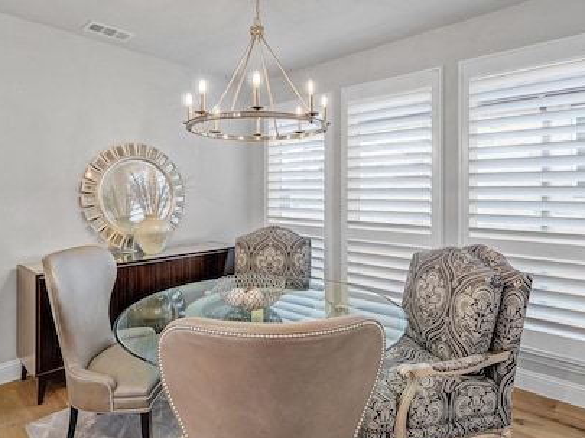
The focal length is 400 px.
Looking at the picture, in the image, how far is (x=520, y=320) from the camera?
6.60ft

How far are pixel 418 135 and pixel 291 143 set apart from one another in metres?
1.40

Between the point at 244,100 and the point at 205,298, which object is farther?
the point at 244,100

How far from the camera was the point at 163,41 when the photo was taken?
3247mm

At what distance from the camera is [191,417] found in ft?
3.63

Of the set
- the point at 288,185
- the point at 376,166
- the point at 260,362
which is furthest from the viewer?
the point at 288,185

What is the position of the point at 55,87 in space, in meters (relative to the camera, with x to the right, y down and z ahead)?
(-1.86, -1.04, 3.01)

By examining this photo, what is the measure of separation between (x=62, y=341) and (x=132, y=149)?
6.33 feet

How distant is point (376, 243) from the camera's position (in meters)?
3.59

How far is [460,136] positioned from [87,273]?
2716 millimetres

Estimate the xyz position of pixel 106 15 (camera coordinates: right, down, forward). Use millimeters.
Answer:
(-1343, -1470, 2745)

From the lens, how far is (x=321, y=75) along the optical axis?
12.9ft

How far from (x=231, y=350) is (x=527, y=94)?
2724 millimetres

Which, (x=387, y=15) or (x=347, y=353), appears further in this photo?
(x=387, y=15)

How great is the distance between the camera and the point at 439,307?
7.39 ft

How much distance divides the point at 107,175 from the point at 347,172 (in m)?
2.12

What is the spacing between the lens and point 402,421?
190 centimetres

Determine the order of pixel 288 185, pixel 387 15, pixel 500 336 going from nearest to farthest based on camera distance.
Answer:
1. pixel 500 336
2. pixel 387 15
3. pixel 288 185

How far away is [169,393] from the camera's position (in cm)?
113

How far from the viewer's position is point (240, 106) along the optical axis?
461cm

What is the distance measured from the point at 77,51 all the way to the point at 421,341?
3.29 metres

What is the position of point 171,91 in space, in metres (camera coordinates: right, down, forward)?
(-1.18, -1.24, 3.77)

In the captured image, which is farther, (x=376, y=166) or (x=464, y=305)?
(x=376, y=166)
